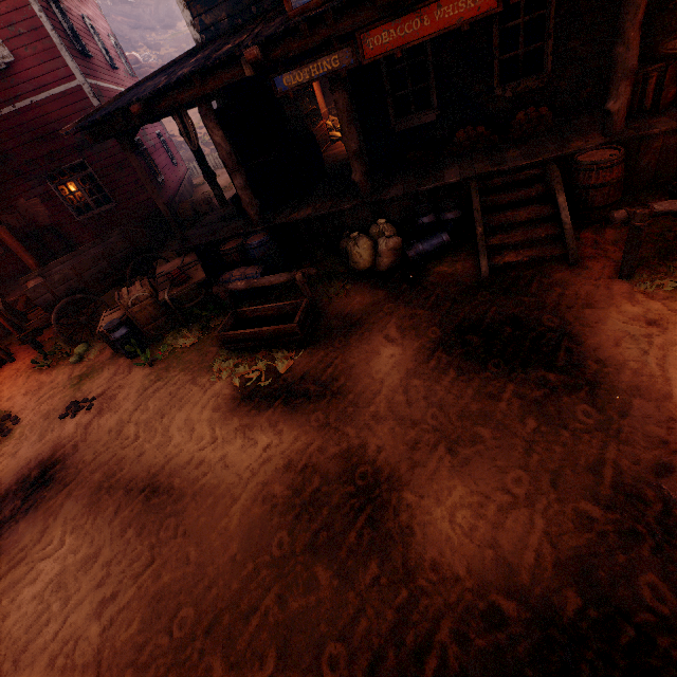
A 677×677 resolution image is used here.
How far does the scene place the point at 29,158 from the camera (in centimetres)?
1040

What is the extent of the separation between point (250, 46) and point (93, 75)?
9.73 metres

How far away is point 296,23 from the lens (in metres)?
4.73

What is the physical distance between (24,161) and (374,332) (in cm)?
1268

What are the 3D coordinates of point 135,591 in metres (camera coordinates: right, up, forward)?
(-1.94, -2.43, 3.24)

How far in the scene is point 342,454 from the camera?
12.1ft

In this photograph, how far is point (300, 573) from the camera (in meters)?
2.93

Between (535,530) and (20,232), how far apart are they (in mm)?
15778

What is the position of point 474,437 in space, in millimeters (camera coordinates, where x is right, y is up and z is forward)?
(1354, -986, 3373)

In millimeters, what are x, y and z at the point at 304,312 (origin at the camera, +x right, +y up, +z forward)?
(-540, 407, 5312)

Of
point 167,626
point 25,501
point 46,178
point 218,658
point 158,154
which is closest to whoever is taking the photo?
point 218,658

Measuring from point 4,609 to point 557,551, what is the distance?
17.6 ft

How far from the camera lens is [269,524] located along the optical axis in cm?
336

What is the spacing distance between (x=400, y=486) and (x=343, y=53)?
6019 mm

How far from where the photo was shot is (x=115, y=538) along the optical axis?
148 inches

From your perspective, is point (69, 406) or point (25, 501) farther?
point (69, 406)

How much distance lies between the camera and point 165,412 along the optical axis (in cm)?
520

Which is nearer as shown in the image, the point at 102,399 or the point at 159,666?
the point at 159,666

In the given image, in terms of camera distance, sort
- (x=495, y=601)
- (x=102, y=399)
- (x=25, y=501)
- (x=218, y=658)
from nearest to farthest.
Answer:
(x=495, y=601), (x=218, y=658), (x=25, y=501), (x=102, y=399)

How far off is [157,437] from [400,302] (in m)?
4.16

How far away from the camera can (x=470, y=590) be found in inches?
98.0

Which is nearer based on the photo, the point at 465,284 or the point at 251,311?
the point at 465,284

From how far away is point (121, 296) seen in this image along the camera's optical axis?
21.9 ft
